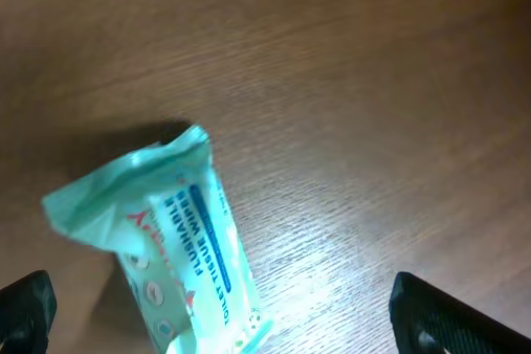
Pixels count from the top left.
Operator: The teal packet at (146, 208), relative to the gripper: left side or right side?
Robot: left
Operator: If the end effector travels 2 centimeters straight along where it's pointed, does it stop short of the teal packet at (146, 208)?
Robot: Yes.
